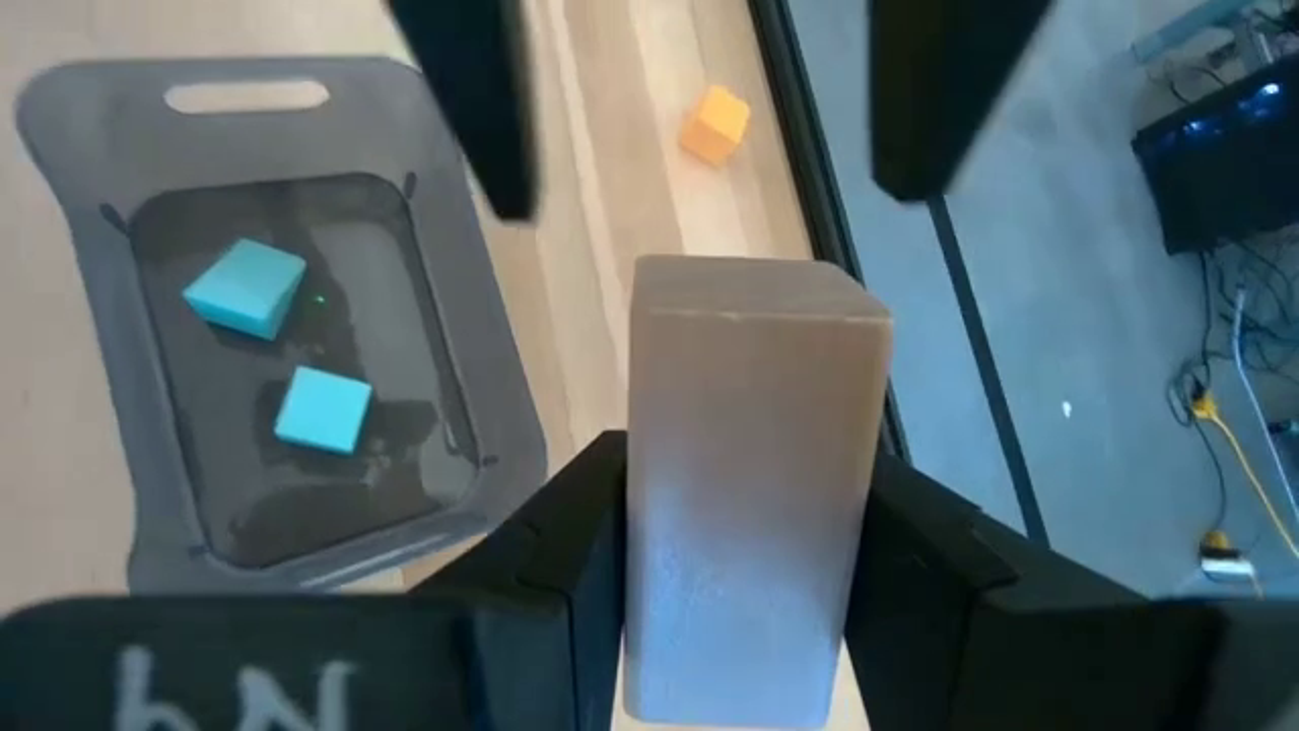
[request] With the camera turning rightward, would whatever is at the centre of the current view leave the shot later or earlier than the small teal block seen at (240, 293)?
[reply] later
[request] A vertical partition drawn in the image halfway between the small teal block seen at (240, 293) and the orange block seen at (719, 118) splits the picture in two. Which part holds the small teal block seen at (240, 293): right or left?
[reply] left
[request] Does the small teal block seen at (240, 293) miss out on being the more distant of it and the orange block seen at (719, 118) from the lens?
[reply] yes
